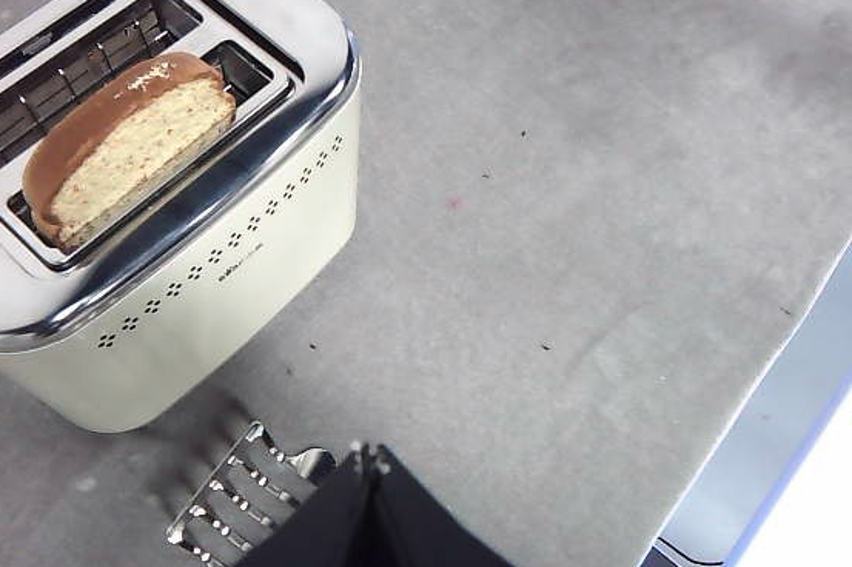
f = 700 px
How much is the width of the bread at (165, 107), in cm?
In reality, the bread at (165, 107) is 4.8 centimetres wide.
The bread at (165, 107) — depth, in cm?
The distance from the camera to the bread at (165, 107) is 30.5 centimetres.
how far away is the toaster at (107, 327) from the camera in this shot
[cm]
The distance between the lens and the toaster at (107, 327) is 32.9 centimetres.
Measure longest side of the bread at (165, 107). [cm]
Taking its longest dimension, the bread at (165, 107) measures about 10.2 centimetres.
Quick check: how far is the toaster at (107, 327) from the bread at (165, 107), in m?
Straight-line distance, the toaster at (107, 327) to the bread at (165, 107): 0.105 metres.
